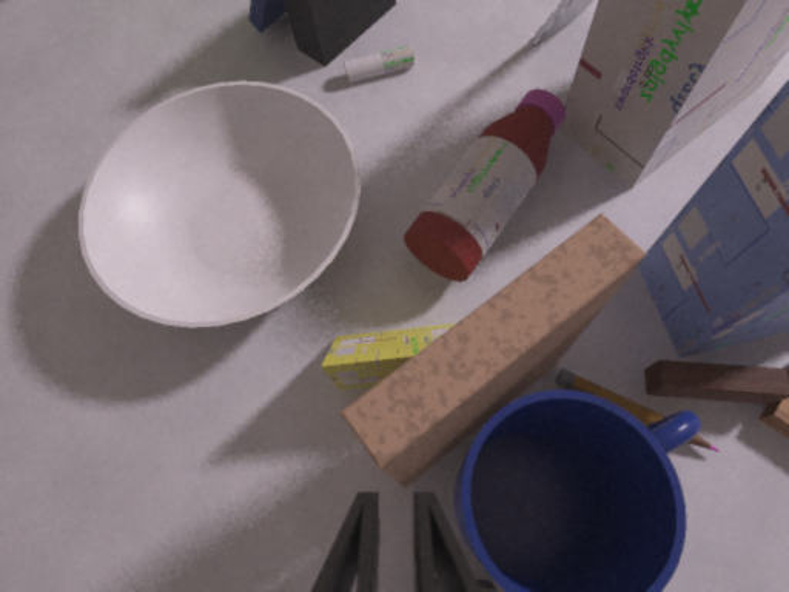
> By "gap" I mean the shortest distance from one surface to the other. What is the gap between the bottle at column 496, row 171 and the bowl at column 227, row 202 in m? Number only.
0.030
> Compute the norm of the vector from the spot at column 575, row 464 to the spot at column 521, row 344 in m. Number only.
0.149
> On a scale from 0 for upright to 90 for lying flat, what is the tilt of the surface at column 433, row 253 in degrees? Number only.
0
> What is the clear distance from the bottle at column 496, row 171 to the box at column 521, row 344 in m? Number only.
0.047
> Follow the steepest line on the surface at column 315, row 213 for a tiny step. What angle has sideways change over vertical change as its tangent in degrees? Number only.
60
